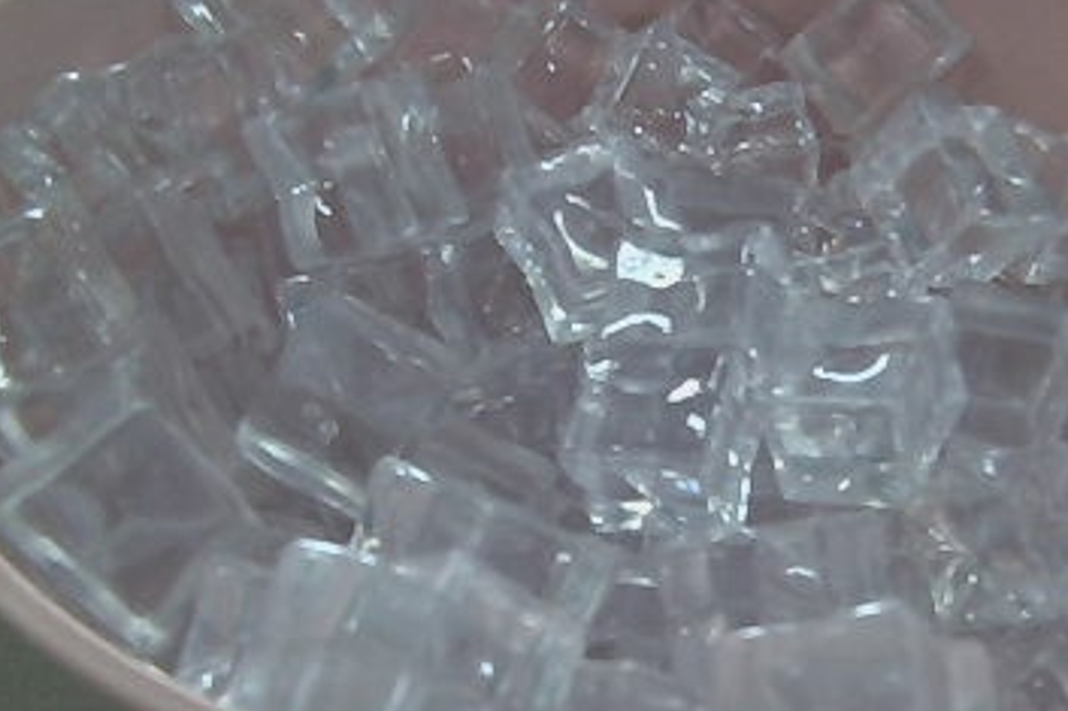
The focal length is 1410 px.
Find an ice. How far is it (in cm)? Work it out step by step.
Pixel: (884, 40)
Edge pixels: (836, 0), (906, 91)
Span in the image = sqrt((906 - 836)**2 + (91 - 0)**2) = 115 px
True span ~ 2.0 cm
Depth = focal length * true span / span in the image = 1410 * 2.0 / 115 = 24.5 cm
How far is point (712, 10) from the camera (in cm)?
25.3
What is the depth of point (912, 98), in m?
0.242
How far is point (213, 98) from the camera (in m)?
0.215
